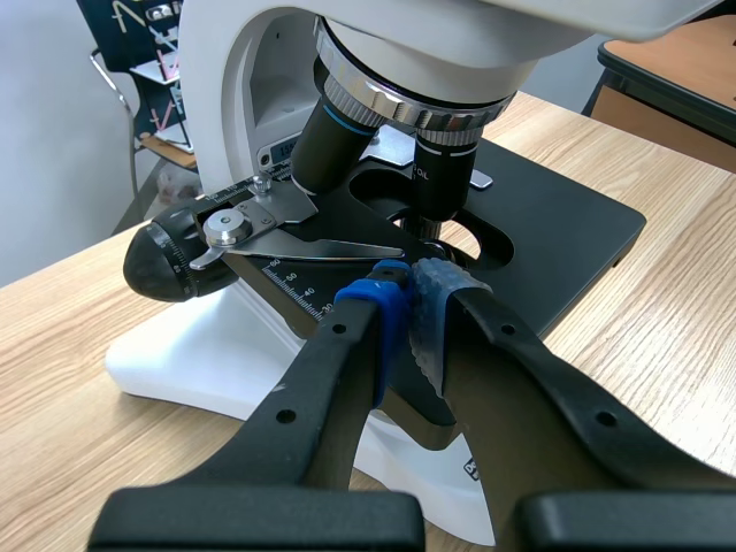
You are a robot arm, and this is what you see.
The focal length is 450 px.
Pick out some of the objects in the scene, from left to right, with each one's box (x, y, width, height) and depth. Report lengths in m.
- brown wooden desk: [0, 94, 736, 458]; 0.380 m
- black chair: [77, 0, 120, 221]; 1.071 m
- white microscope: [107, 0, 611, 545]; 0.138 m
- brown wooden desk: [586, 15, 150, 157]; 0.711 m

